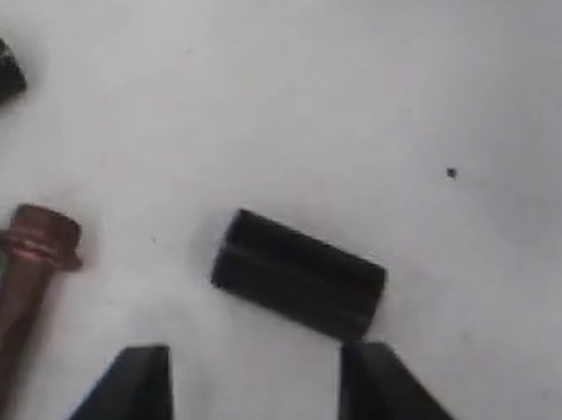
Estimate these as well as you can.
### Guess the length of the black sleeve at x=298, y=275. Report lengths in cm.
3.4 cm

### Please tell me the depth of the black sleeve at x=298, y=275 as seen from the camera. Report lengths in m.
0.178 m

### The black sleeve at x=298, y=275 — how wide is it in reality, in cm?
1.7 cm

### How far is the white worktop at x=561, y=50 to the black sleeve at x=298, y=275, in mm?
94 mm

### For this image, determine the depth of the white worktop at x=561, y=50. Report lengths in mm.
219 mm

